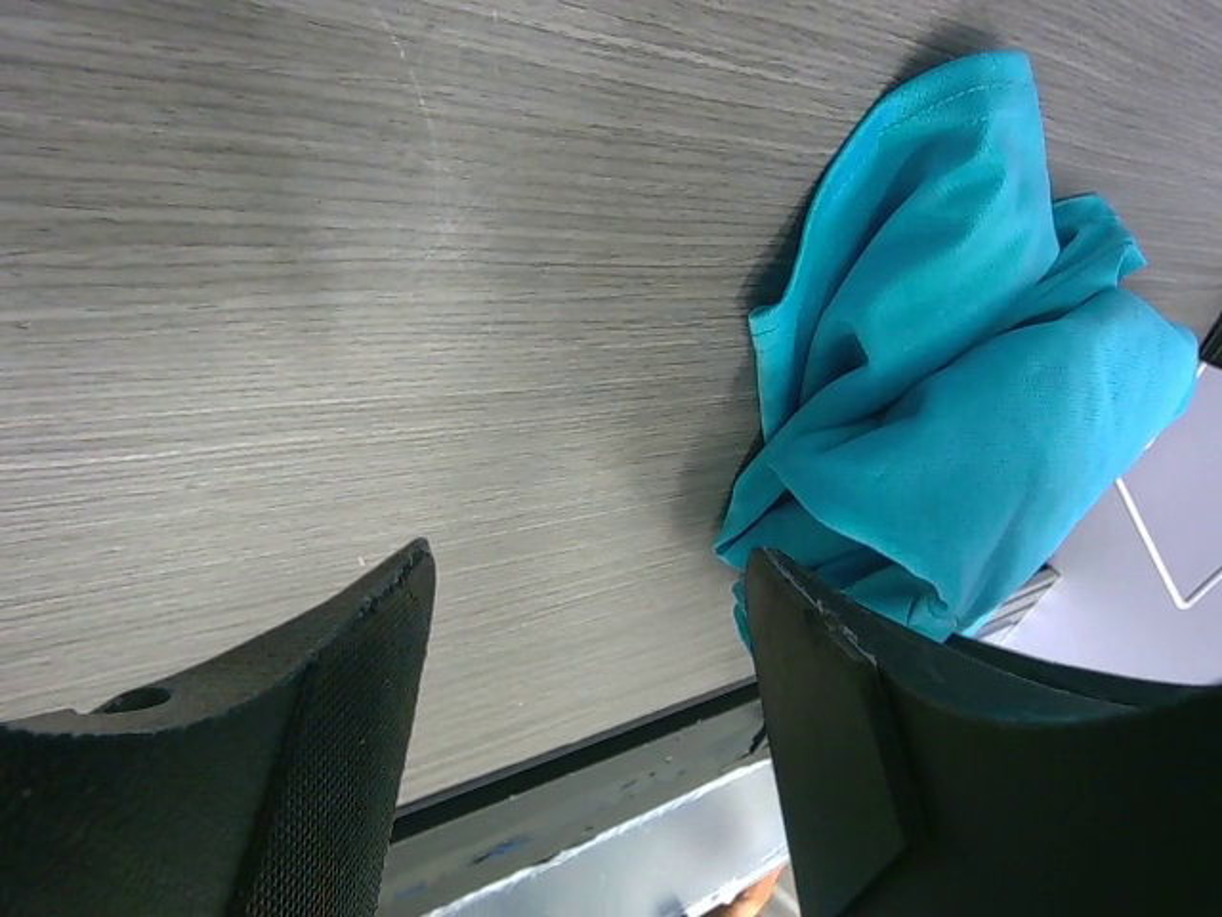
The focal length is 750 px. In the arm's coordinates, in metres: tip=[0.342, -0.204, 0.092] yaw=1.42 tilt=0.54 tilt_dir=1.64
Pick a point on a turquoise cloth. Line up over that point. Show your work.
Turquoise cloth: pixel (965, 377)
Where the gripper would land: (445, 354)
Gap right in the picture ~ 0.163 m
Gap up in the picture ~ -0.038 m
Picture right, in the arm's axes = (cos(yaw), sin(yaw)) = (cos(1.42), sin(1.42)) = (0.150, 0.989)
Picture up, in the arm's axes = (-sin(yaw), cos(yaw)) = (-0.989, 0.150)
Move = gap right * picture right + gap up * picture up = 0.163 * (0.150, 0.989) + (-0.038) * (-0.989, 0.150) = (0.062, 0.156) m
Goal = tip + move = (0.342, -0.204) + (0.062, 0.156) = (0.404, -0.048) m
Length of the move = sqrt(0.062**2 + 0.156**2) = 0.168 m
Lined up already (within 0.02 m)? 0.168 >= 0.02, so no
